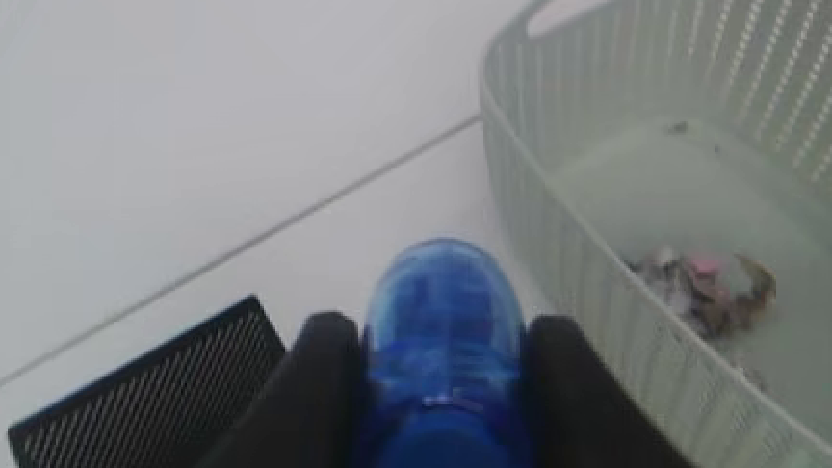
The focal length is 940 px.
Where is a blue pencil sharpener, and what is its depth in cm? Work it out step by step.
Location: (440, 459)
Edges: (364, 426), (524, 426)
Size in pixels = 524 - 364 = 160 px
Real size: about 1.6 cm
Depth = focal length * real size / size in pixels = 940 * 1.6 / 160 = 9.4 cm
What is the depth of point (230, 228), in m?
0.414
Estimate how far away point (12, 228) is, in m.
0.415
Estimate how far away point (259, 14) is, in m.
0.499
